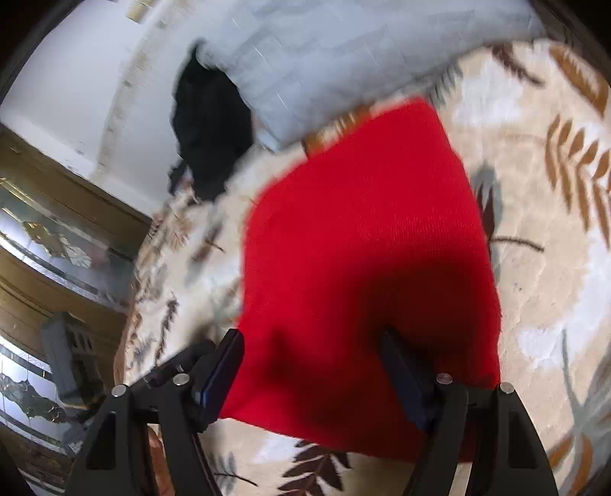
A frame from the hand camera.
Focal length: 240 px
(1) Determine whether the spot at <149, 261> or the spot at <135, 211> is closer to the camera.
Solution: the spot at <149, 261>
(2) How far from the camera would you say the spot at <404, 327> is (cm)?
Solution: approx. 11.0 cm
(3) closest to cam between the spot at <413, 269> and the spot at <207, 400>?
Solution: the spot at <207, 400>
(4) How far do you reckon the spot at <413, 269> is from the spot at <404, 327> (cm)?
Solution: approx. 3.0 cm
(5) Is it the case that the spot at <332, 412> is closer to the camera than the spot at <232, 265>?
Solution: yes
